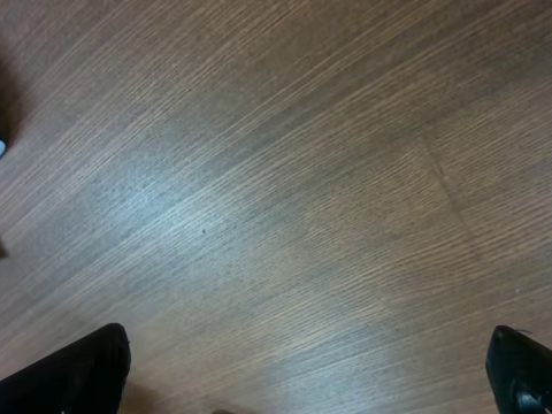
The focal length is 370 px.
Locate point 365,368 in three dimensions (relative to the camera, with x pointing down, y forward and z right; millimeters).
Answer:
(127, 289, 71)

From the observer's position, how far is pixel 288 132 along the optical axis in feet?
0.822

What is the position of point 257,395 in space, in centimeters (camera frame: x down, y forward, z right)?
(16.3, 32.6, -1.6)

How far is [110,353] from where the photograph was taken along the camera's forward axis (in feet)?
0.296

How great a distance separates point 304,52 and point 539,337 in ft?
0.823

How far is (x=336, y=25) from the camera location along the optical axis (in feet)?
0.731

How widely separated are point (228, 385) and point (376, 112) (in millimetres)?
261

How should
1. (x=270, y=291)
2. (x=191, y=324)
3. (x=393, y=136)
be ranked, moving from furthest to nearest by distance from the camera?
1. (x=191, y=324)
2. (x=270, y=291)
3. (x=393, y=136)

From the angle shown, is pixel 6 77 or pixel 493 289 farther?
pixel 6 77

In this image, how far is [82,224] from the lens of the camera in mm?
322

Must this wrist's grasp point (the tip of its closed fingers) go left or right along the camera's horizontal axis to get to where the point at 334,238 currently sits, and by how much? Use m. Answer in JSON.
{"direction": "right", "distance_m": 0.034}

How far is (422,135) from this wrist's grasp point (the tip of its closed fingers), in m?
0.176

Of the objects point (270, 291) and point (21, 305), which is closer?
point (270, 291)

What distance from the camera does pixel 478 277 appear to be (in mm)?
243

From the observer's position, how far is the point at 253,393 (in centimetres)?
32.6

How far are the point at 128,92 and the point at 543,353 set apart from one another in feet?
0.922

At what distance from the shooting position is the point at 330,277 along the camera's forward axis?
27.3 cm

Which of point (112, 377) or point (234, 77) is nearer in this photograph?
point (112, 377)

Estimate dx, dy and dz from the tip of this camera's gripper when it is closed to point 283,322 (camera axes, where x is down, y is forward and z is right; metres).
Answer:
(0.057, 0.202, -0.002)

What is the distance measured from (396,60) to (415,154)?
5.9cm

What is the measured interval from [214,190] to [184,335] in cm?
13.6

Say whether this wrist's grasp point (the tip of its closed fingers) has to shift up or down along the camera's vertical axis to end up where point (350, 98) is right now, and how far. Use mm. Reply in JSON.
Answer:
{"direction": "up", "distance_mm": 103}

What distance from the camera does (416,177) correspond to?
235mm

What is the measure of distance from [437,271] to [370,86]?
5.23 inches

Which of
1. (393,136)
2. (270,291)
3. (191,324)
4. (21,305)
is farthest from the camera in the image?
(21,305)

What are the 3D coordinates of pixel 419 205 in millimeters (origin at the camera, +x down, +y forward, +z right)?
(-1, 240, 95)

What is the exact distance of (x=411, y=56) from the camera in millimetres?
216
